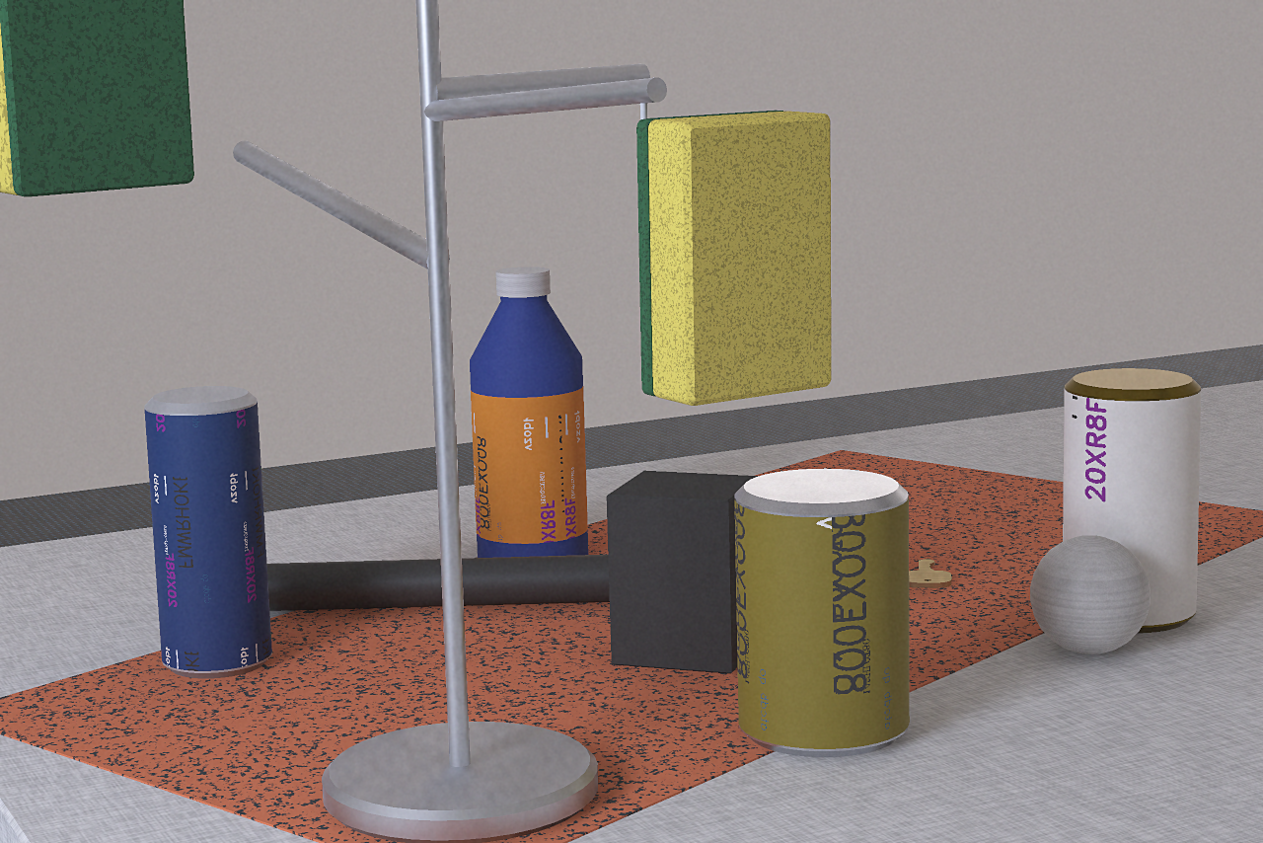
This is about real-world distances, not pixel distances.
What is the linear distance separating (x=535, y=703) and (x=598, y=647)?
3.55 inches

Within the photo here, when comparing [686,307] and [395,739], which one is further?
[395,739]

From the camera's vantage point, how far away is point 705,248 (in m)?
0.766

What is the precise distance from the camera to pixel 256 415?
1.111 meters

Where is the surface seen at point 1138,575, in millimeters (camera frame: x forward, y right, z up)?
(1100, 239, -73)

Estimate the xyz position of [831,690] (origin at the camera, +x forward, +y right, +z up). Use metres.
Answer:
(0.974, 0.083, -0.112)

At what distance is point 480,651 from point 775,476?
0.694ft

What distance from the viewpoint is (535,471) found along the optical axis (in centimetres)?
128.8

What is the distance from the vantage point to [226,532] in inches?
43.36

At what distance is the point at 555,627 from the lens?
1.186m

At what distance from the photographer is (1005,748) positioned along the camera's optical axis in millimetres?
992

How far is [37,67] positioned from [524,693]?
41.5cm

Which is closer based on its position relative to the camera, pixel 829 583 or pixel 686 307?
pixel 686 307

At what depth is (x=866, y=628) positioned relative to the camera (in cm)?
97.3

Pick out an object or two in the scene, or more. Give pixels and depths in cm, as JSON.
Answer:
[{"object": "bottle", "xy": [528, 426], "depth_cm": 128.3}, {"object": "can", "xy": [1138, 477], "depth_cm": 112.9}]

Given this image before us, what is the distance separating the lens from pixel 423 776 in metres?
0.934

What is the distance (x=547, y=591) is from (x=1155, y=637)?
1.016ft
